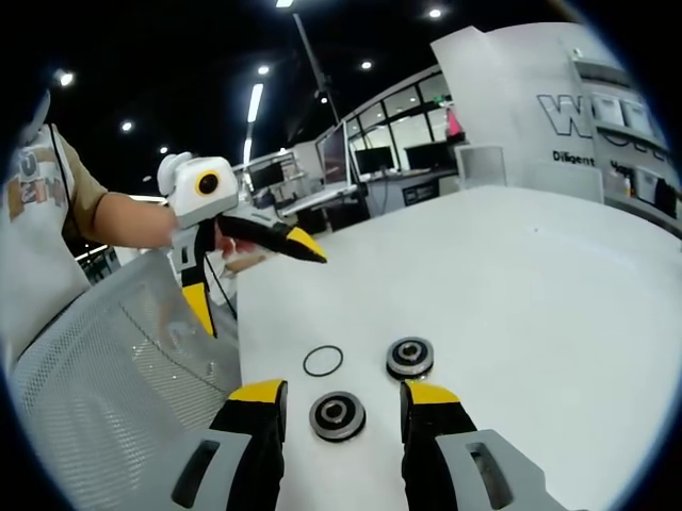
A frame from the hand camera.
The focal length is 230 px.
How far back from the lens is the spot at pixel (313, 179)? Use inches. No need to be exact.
175 in
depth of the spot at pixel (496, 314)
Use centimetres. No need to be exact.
21 cm
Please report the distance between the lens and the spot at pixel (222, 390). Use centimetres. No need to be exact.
30 cm
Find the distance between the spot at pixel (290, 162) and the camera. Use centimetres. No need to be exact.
432 cm
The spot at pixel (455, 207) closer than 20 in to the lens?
No
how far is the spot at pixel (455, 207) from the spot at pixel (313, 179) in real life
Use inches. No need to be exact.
170 in
